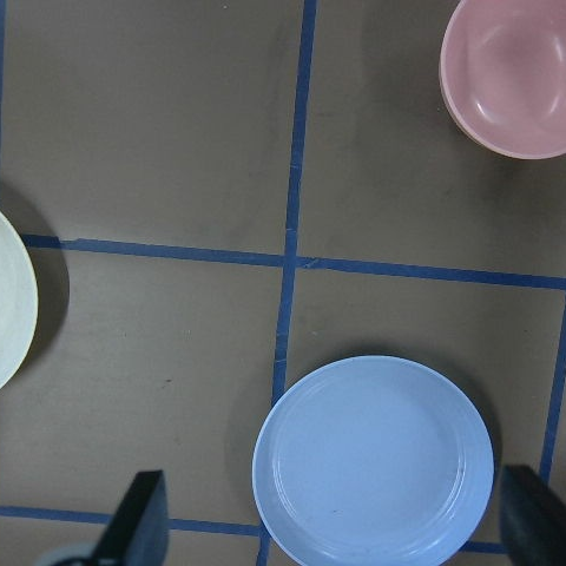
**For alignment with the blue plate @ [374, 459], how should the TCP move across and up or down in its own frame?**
Right: 61 mm / down: 129 mm

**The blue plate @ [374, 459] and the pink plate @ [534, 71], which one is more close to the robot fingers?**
The blue plate

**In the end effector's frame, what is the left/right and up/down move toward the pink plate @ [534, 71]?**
Right: 180 mm / up: 193 mm

